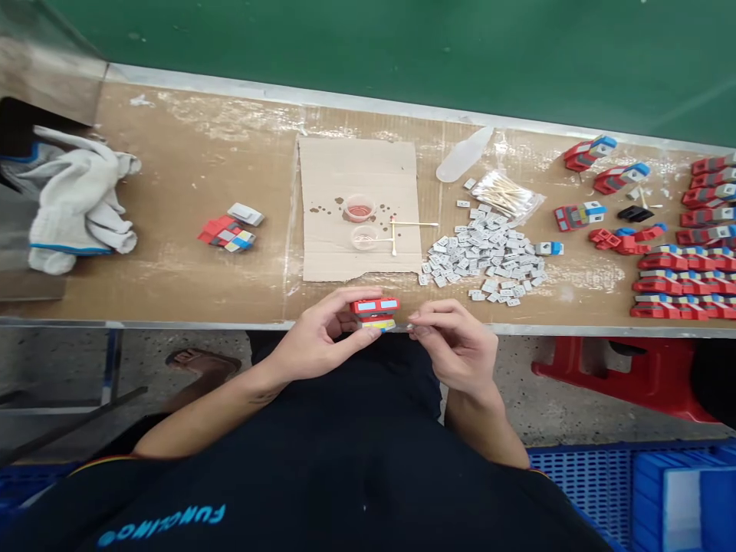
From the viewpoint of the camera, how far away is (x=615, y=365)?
4.084ft

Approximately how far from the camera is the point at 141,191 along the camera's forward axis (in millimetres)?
294

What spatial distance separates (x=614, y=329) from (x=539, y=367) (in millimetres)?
974

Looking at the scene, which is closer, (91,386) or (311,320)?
(311,320)

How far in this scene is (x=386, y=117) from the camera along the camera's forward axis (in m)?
0.338

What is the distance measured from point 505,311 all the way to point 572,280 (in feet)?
0.413

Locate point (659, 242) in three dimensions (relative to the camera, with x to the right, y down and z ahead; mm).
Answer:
(474, -73, 386)

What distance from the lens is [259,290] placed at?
1.002 feet

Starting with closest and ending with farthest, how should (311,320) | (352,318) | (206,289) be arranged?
(311,320) < (352,318) < (206,289)

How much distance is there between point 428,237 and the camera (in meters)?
0.331

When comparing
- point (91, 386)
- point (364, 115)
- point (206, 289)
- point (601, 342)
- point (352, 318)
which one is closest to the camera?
point (352, 318)

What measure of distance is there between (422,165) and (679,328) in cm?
53.2

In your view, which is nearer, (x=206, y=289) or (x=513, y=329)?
(x=206, y=289)

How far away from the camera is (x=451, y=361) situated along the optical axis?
210 millimetres

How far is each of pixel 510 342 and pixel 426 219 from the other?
114.1cm

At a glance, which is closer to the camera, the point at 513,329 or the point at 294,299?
the point at 294,299

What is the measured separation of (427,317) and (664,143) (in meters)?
0.580

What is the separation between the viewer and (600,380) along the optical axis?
1.003 metres

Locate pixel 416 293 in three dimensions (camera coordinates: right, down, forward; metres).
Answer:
(0.066, 0.032, 0.326)

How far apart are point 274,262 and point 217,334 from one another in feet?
3.029

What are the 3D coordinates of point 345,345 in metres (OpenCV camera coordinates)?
(-0.020, 0.083, 0.215)

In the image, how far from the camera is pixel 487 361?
21.1cm

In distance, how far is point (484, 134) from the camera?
0.257 metres
